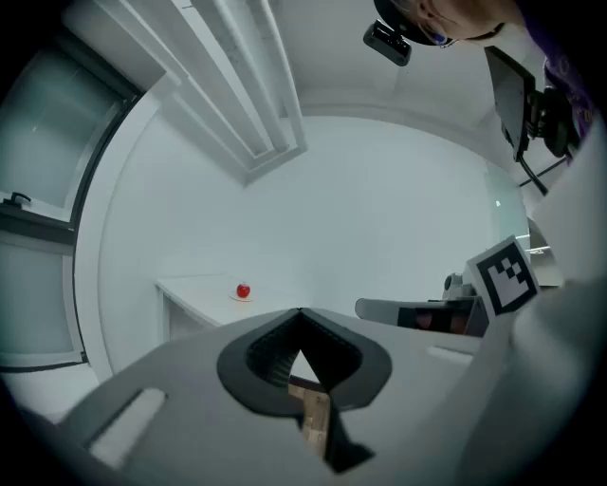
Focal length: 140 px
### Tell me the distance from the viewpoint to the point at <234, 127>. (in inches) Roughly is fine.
34 in

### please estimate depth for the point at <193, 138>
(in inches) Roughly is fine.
24 in

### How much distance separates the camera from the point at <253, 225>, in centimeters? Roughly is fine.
115 cm

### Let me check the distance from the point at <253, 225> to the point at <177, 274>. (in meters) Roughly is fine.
0.67 m

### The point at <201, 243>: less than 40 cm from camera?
no

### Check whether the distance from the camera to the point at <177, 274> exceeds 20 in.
yes

